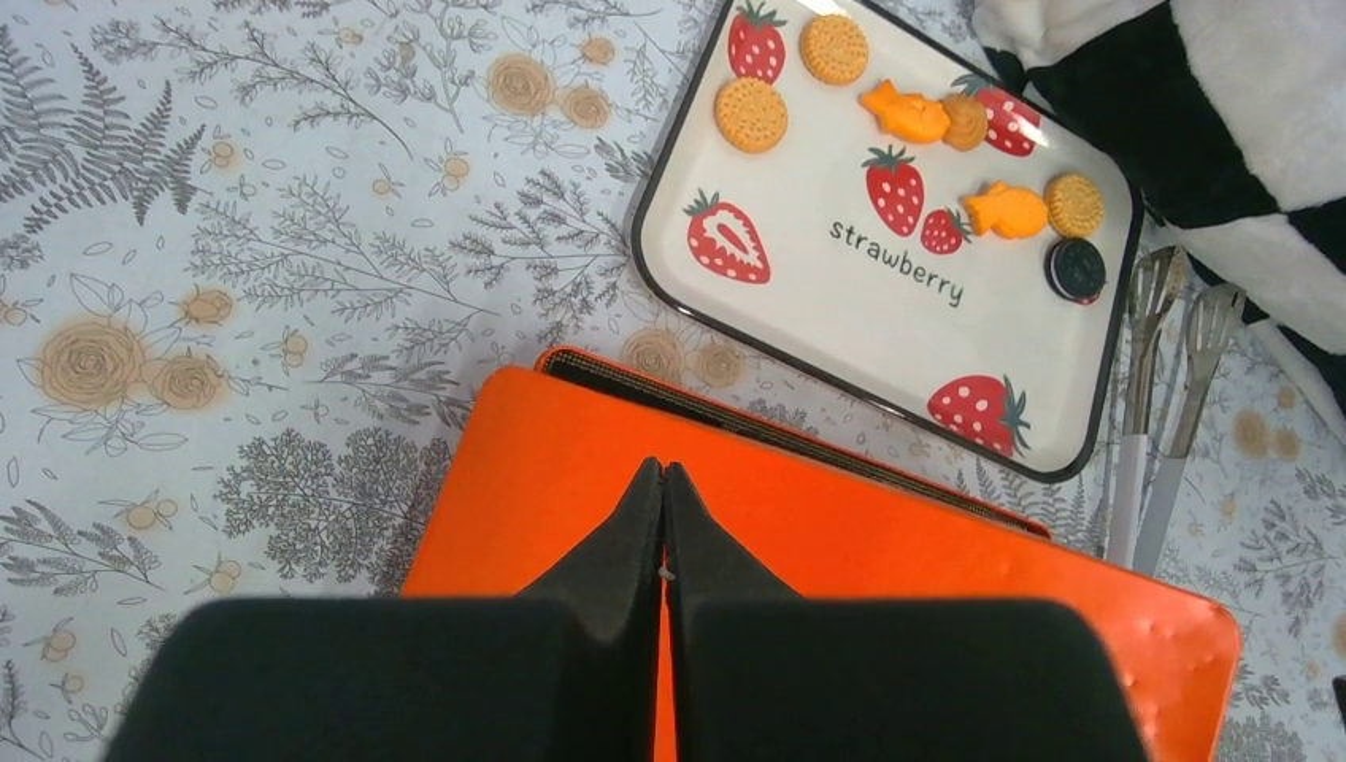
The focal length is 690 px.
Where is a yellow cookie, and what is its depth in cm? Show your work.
Position in the image: (1072, 194)
Endpoints: (1068, 173), (1081, 237)
Size in the image = √((1081 − 1068)² + (237 − 173)²) = 65 px
Physical size ≈ 4.9 cm
Depth = focal length × physical size ÷ size in the image = 690 × 4.9 ÷ 65 = 52.0 cm
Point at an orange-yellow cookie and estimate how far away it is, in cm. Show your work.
Position in the image: (749, 103)
Endpoints: (734, 80), (768, 148)
Size in the image = √((768 − 734)² + (148 − 80)²) = 76 px
Physical size ≈ 4.8 cm
Depth = focal length × physical size ÷ size in the image = 690 × 4.8 ÷ 76 = 43.6 cm
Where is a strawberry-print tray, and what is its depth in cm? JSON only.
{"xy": [800, 245], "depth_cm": 44.0}
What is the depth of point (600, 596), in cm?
7.8
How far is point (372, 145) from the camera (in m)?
0.38
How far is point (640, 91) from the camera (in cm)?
42.6
